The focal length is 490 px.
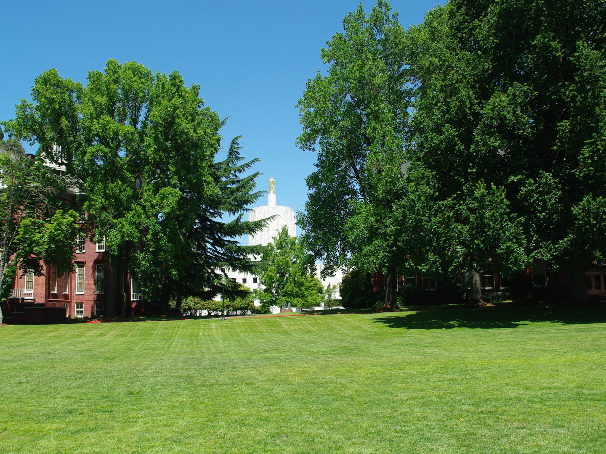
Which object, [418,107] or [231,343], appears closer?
[231,343]

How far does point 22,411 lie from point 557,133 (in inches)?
964

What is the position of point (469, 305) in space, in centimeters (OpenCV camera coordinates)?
(1117, 531, 3324)

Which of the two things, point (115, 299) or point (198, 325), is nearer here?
point (198, 325)

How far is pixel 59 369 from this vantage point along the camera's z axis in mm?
13331

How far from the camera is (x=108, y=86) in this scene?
3362cm

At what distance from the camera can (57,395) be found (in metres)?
9.87

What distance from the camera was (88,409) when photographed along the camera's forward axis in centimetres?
872

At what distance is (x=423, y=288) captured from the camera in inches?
1644

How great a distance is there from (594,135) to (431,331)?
35.4 ft

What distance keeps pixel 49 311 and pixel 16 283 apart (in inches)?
187

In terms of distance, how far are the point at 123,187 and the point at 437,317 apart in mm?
21303

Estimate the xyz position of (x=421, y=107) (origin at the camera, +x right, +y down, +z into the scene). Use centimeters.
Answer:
(668, -677, 2795)

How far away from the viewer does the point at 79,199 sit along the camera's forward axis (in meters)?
35.6

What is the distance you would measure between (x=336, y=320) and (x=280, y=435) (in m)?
22.4

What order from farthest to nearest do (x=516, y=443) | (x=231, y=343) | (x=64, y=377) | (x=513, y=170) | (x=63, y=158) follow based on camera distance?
1. (x=63, y=158)
2. (x=513, y=170)
3. (x=231, y=343)
4. (x=64, y=377)
5. (x=516, y=443)

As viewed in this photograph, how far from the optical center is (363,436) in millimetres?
6969

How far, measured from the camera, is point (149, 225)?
3177cm

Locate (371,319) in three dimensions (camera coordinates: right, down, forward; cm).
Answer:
(403, 546, 2885)

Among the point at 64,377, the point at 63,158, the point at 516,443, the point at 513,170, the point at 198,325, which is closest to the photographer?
the point at 516,443

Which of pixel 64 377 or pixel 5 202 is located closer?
pixel 64 377

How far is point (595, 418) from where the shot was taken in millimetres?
7462

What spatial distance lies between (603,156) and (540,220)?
3563 mm
